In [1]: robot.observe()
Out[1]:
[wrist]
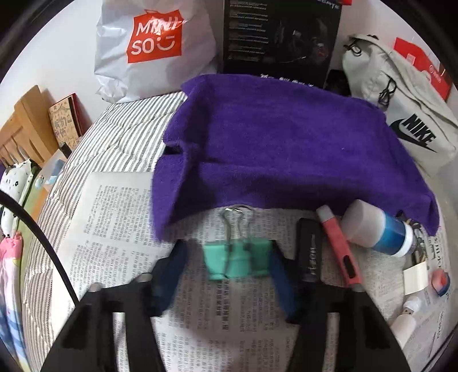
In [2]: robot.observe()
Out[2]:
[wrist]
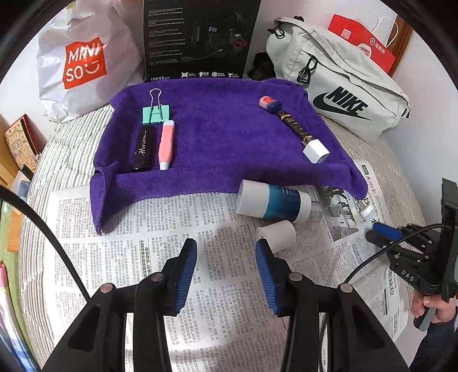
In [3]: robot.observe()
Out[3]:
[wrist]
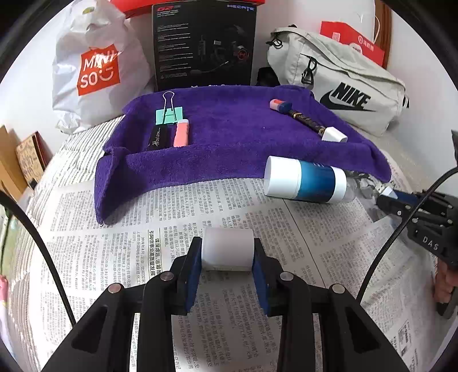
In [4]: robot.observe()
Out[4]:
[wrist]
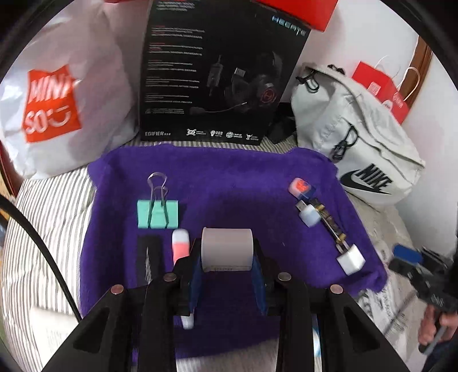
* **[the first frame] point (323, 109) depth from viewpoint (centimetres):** 23.1
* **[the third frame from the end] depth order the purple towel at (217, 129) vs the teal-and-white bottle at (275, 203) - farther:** purple towel
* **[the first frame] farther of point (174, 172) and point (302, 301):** point (174, 172)
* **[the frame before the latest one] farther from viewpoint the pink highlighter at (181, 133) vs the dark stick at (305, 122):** dark stick
